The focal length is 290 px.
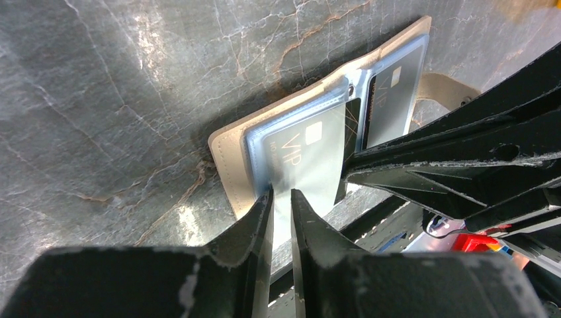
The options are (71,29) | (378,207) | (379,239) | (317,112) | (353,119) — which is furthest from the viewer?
(379,239)

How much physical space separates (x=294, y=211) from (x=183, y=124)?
0.053 meters

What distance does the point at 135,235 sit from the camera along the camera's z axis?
116mm

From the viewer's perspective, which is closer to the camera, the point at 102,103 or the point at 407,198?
the point at 102,103

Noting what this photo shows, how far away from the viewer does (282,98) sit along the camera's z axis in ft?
0.436

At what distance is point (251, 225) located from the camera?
3.73 inches

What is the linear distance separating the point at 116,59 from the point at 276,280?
0.645 feet

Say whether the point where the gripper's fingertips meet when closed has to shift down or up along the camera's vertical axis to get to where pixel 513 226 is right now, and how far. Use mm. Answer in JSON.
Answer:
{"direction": "down", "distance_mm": 19}

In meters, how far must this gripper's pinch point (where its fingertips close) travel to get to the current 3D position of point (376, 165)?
0.056

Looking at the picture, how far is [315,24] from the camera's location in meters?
0.125

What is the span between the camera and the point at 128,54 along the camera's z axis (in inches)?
3.35

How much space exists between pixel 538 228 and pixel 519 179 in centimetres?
3.7

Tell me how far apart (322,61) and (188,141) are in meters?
0.074

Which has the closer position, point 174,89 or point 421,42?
point 174,89

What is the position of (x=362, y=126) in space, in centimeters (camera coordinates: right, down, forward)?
(4.6, -2.0, 17.0)

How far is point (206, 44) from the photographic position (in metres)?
0.099

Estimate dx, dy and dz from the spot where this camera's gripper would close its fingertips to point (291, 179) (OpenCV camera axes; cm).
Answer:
(0.5, -0.8, 0.3)

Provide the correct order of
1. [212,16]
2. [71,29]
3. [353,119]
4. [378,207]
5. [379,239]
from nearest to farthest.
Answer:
[71,29] → [212,16] → [353,119] → [378,207] → [379,239]

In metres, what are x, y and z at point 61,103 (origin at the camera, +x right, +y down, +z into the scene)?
(-0.063, -0.016, 0.080)

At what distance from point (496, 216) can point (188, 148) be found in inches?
6.50

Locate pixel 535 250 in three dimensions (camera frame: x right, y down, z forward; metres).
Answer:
(0.311, 0.112, 0.353)

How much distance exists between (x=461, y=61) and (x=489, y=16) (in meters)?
0.042

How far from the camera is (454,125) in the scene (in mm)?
147

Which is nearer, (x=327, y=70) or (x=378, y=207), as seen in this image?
(x=327, y=70)

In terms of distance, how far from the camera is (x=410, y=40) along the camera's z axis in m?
0.166

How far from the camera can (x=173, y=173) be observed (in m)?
0.114

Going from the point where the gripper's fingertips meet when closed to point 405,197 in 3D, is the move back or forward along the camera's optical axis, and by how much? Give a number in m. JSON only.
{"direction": "forward", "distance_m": 0.026}
